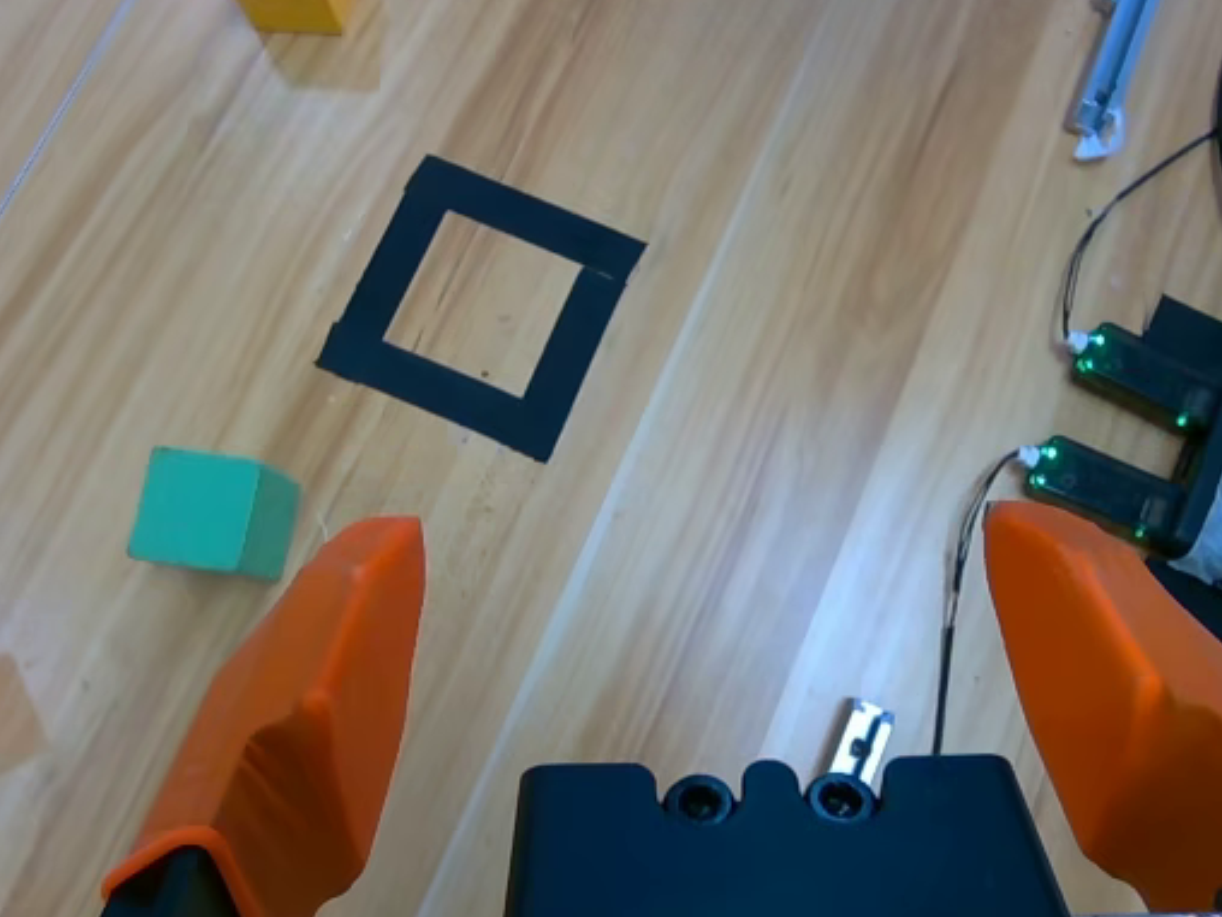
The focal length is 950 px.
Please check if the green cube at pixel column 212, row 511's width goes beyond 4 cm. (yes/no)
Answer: Yes.
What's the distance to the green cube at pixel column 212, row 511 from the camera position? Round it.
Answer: About 33 cm.
